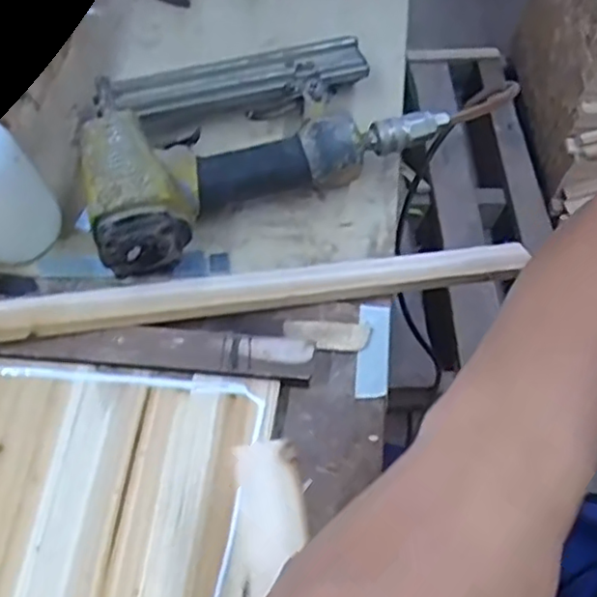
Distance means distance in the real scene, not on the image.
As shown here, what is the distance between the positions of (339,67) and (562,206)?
31.88 inches

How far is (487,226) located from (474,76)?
0.38 metres

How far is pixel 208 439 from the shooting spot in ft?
1.24

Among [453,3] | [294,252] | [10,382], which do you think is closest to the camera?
[10,382]

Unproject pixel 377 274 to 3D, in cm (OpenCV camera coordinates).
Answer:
(5.3, -1.6, 43.0)

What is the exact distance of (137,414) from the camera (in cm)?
38.0

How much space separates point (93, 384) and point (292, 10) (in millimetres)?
385

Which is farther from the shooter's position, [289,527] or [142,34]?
[142,34]

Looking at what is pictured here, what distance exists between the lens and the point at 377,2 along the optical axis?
56.6 centimetres

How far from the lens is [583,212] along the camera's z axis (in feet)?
0.98

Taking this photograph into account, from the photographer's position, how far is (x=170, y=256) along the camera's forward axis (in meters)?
0.43

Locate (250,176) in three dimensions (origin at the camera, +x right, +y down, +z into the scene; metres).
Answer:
(-0.033, -0.085, 0.443)

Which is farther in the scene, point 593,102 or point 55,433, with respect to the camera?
point 593,102

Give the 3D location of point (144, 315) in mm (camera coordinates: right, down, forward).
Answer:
(-98, 11, 407)

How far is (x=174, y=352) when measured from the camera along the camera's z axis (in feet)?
1.29

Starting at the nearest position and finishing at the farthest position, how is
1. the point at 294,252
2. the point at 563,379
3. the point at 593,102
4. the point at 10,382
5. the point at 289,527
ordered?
1. the point at 563,379
2. the point at 289,527
3. the point at 10,382
4. the point at 294,252
5. the point at 593,102

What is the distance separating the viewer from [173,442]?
37.4 cm

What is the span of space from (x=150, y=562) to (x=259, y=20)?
0.46m

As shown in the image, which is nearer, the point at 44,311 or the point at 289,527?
the point at 289,527

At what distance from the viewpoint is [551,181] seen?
1.23 meters

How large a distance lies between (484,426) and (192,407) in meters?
0.20

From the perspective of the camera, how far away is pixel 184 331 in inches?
15.80

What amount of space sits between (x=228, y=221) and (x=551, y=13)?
40.06 inches
